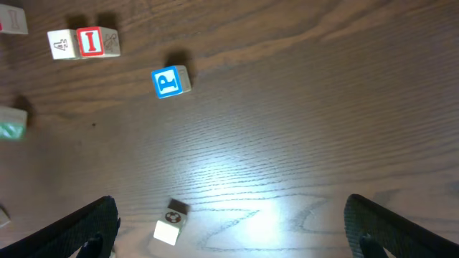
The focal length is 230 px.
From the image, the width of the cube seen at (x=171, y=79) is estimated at 3.8 centimeters.
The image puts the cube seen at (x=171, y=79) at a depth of 24.6 centimeters.
